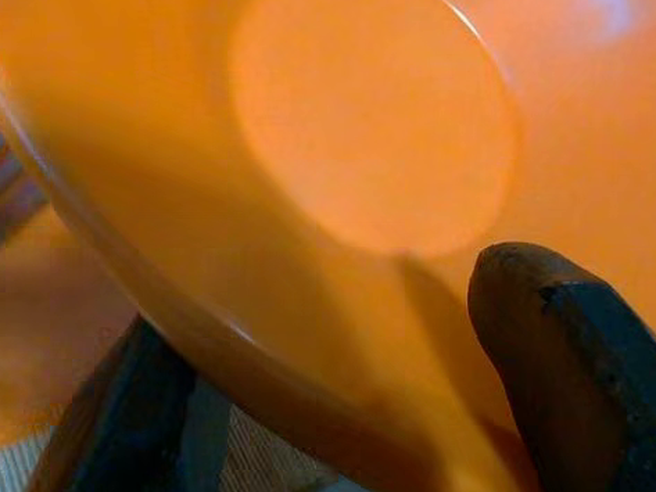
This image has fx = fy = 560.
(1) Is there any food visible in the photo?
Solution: No, none is visible.
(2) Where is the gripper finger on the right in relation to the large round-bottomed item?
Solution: The right gripper finger is over the inside of the orange dish.
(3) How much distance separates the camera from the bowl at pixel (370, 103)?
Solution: 0.144 m
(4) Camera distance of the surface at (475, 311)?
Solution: 0.100 m
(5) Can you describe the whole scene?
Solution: A close-up, slightly blurry view shows a shiny orange dish with a round flat base filling most of the picture. Two dark gripper fingers reach in from the bottom, one on either side of the dish's rim. A bit of ribbed or striped surface shows at the bottom left.
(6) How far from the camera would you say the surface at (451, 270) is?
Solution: 0.134 m
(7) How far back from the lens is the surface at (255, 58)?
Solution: 0.128 m
